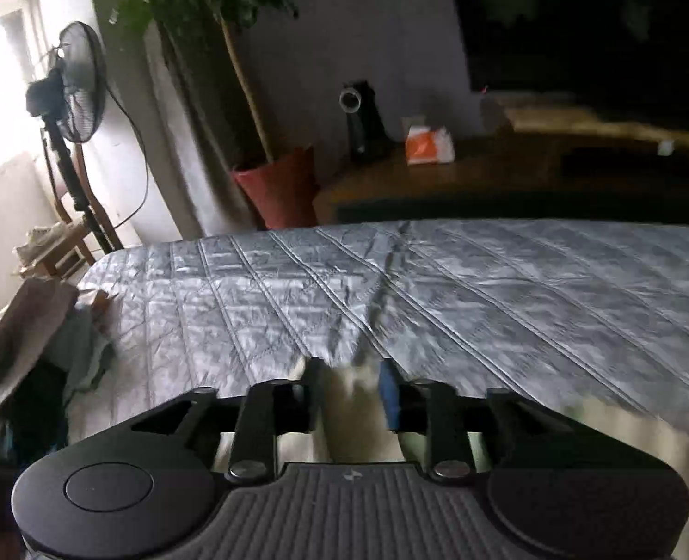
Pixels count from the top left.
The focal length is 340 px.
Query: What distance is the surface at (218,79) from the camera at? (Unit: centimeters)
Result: About 89.1 cm.
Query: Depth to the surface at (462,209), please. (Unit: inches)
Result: The camera is 24.0 in from the surface at (462,209).
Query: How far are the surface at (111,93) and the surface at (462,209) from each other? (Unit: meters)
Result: 1.024 m
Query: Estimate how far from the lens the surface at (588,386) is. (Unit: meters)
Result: Somewhere near 0.170 m.
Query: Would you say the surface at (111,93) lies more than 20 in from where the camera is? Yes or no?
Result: Yes
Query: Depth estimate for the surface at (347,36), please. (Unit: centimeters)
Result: The depth is 79.5 cm.
